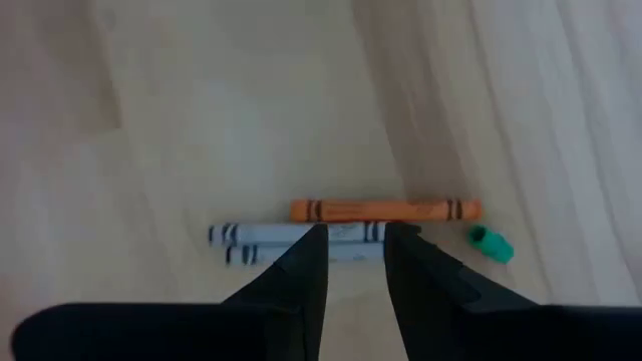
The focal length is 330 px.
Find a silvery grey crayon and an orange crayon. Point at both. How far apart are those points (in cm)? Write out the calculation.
Silvery grey crayon: pixel (364, 232), depth ≈ 14.1 cm
Orange crayon: pixel (328, 211), depth ≈ 14.1 cm
Difference in the image plane ≈ 1.8 cm
Depth difference = 14.1 - 14.1 = 0.0 cm
Distance = sqrt(difference in the image plane^2 + depth difference^2) = sqrt(1.8^2 + 0.0^2) = 1.8 cm
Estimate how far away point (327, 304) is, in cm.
14.6
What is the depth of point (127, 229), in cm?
14.2
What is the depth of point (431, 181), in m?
0.144
